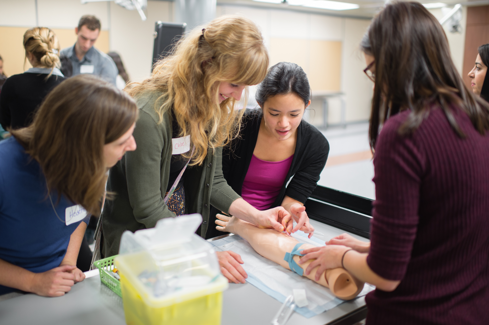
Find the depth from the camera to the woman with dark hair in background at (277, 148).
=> about 6.6 ft
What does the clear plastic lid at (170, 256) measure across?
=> about 0.7 ft
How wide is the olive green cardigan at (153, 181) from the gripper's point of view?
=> about 1.4 ft
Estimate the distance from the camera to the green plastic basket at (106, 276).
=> about 4.7 ft
